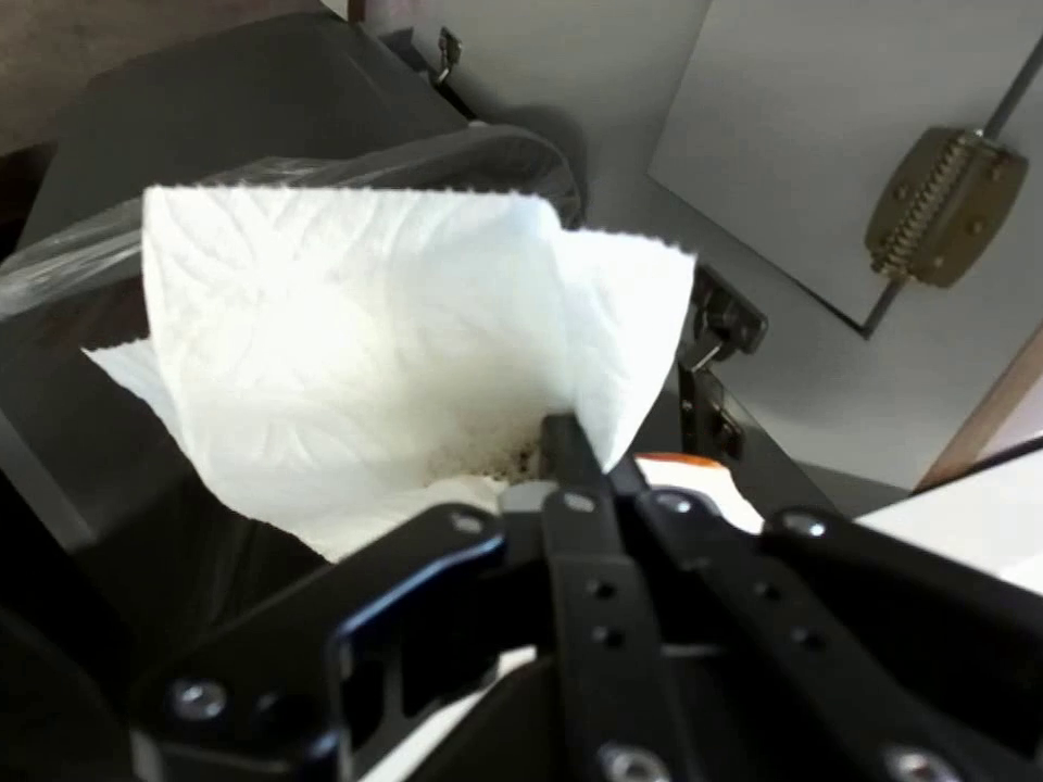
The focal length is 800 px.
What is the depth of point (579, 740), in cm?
7.2
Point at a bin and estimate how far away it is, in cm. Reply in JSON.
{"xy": [21, 455], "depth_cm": 50.1}
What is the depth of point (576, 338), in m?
0.163
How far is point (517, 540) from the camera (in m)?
0.125
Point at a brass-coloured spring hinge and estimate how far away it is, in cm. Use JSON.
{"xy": [944, 205], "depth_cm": 27.7}
